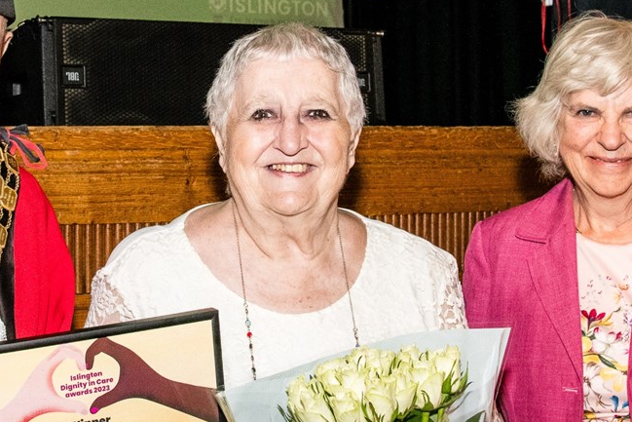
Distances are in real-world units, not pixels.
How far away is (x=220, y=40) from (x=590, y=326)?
4.98 feet

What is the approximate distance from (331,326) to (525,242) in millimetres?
568

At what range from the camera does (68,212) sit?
7.56 ft

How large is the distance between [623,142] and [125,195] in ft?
3.62

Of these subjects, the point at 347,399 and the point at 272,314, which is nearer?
the point at 347,399

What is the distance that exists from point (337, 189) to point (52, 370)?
69 cm

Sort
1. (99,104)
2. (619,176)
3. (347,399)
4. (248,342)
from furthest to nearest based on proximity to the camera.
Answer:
(99,104)
(619,176)
(248,342)
(347,399)

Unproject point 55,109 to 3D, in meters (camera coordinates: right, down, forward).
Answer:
(-0.73, -0.28, 2.83)

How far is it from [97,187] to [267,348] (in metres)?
0.74

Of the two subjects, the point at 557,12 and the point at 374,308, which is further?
the point at 557,12

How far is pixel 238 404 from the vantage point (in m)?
1.39

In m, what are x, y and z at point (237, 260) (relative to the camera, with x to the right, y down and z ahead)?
(-0.15, 0.09, 1.89)

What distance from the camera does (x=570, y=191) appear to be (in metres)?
2.32

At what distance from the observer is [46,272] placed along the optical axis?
5.87ft

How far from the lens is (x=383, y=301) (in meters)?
1.93

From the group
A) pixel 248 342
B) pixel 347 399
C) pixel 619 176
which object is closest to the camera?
pixel 347 399

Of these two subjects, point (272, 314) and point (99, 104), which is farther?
point (99, 104)

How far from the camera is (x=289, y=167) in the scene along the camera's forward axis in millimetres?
1825

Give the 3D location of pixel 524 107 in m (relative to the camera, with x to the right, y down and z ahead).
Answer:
(0.47, -0.23, 2.41)

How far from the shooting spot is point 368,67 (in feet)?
10.6

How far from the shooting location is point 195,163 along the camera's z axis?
250 centimetres

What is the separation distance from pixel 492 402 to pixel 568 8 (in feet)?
10.5

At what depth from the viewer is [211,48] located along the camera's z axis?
3133mm
